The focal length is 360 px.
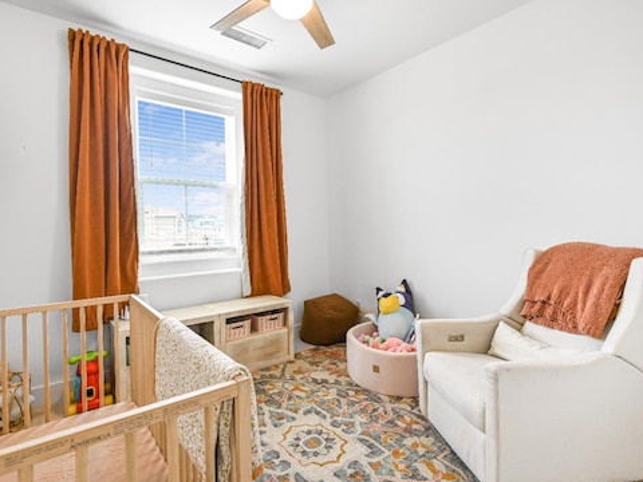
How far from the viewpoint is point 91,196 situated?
2.38m

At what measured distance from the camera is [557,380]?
53.6 inches

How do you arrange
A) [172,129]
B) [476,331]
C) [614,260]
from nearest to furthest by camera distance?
1. [614,260]
2. [476,331]
3. [172,129]

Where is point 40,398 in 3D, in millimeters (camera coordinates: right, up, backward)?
(-1778, -999, -2300)

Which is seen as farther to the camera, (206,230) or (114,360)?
(206,230)

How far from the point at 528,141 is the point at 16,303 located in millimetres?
3392

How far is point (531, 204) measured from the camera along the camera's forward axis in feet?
7.54

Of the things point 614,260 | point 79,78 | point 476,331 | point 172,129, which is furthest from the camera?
point 172,129

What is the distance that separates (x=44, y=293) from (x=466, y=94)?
10.5 feet

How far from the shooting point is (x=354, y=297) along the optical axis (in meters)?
3.68

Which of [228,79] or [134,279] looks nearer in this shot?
[134,279]

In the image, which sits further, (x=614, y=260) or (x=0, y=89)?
(x=0, y=89)

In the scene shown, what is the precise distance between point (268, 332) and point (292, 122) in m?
2.06

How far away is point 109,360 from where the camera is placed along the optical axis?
244 centimetres

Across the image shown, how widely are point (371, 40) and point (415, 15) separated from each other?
1.36 ft

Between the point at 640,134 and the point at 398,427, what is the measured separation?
2.03 meters

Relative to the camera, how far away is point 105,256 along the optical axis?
2441mm

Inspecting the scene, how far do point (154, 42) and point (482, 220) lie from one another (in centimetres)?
274

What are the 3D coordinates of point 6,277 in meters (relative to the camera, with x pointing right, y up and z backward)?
(-1.93, -0.22, -2.21)

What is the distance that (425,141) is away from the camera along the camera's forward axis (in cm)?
294

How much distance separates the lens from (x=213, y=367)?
1013mm

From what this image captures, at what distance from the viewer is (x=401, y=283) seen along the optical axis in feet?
10.2

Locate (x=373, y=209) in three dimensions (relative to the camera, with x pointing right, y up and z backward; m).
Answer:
(0.50, 0.30, -3.42)
